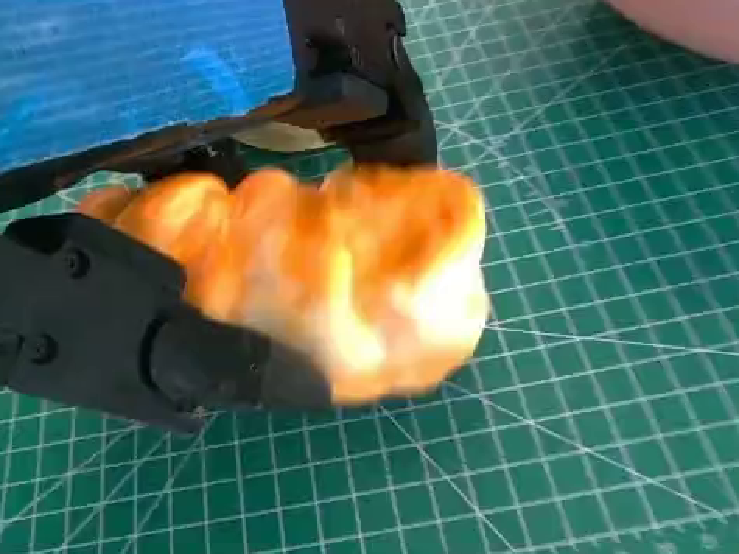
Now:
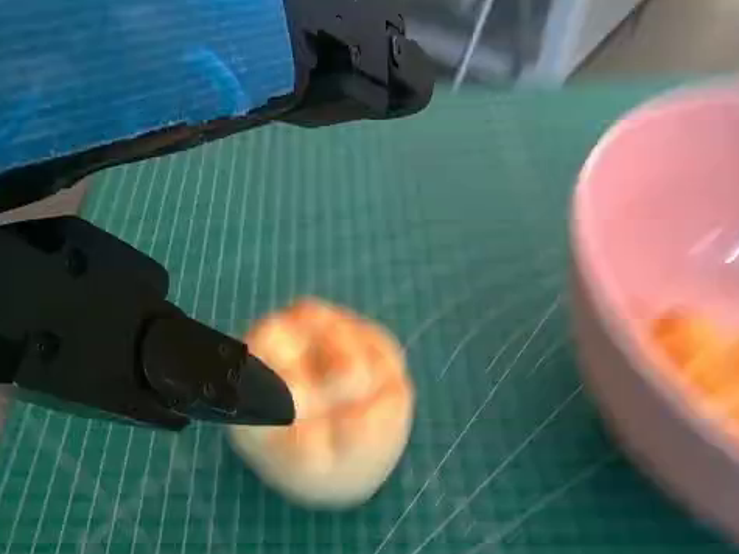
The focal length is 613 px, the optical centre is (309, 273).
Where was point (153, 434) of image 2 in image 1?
hidden
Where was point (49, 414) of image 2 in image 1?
hidden
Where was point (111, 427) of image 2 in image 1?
hidden
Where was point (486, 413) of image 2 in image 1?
[484, 41]
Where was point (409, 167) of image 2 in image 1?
out of view
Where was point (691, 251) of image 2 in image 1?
out of view
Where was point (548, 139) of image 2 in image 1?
out of view
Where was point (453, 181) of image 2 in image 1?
out of view
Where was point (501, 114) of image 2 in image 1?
out of view
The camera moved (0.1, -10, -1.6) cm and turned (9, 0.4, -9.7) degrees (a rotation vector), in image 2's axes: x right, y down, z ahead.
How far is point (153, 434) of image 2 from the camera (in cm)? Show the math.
In image 1: hidden, so can't triangulate
Depth by eye ≈ 26.1 cm
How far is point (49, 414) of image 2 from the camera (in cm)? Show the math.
In image 1: hidden, so can't triangulate
Depth by eye ≈ 26.8 cm
